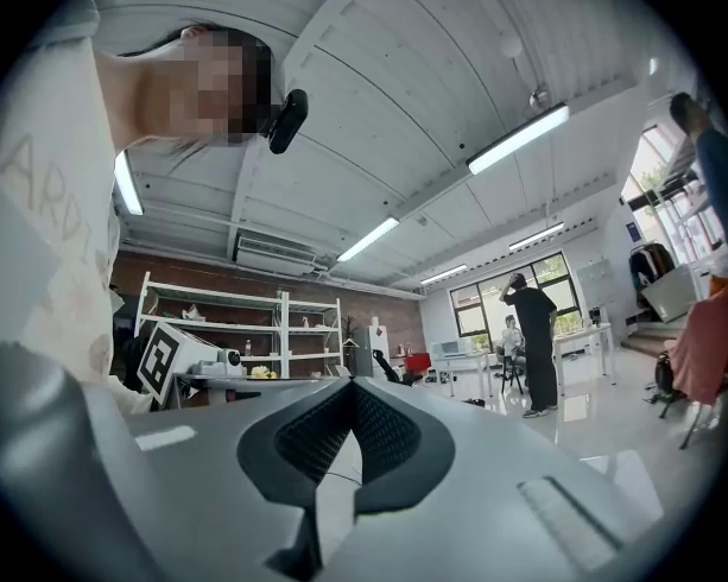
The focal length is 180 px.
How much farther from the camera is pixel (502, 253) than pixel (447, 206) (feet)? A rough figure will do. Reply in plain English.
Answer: Relative to the camera, pixel (502, 253) is deeper than pixel (447, 206) by 5ft.
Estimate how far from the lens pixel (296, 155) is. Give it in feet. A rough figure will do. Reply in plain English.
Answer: From the lens, pixel (296, 155) is about 5ft away.
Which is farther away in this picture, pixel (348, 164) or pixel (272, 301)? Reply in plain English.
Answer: When pixel (348, 164) and pixel (272, 301) are compared by camera distance, the farther is pixel (272, 301).
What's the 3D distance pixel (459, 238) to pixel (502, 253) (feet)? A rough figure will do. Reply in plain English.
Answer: The vector from pixel (459, 238) to pixel (502, 253) has a length of 6ft.
